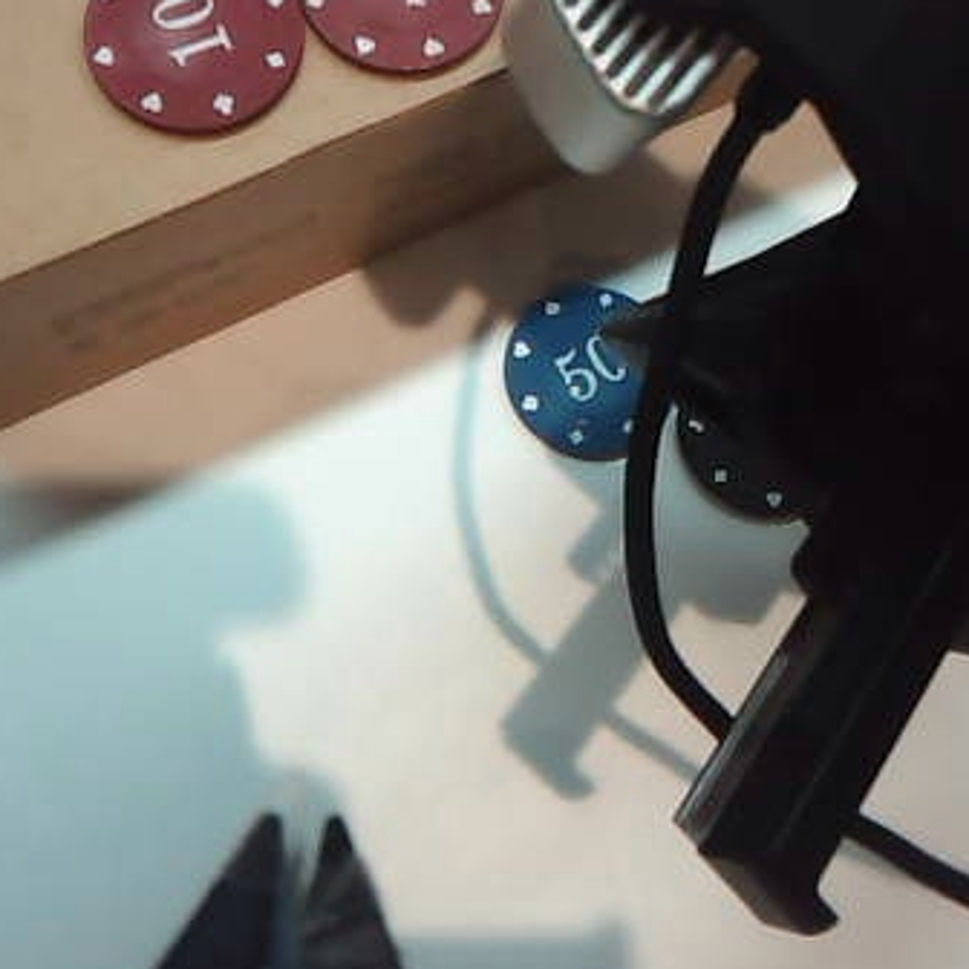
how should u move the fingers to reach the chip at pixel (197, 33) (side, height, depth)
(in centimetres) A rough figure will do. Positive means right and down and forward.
-3, -2, 17

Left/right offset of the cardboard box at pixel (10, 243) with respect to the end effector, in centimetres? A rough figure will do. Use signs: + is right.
-6

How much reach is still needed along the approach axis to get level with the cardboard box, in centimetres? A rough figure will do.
14

